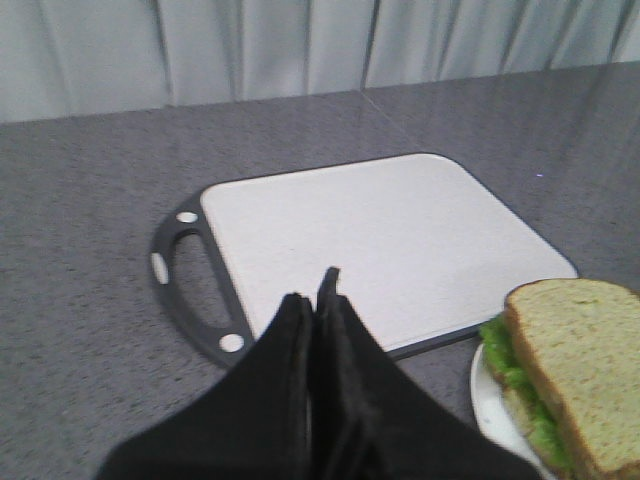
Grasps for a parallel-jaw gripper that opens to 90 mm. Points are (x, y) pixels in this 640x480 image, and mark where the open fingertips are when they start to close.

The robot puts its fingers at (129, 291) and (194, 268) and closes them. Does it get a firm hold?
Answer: Yes

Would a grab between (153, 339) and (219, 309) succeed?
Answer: No

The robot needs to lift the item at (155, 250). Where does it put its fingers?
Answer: [[137, 281], [187, 269]]

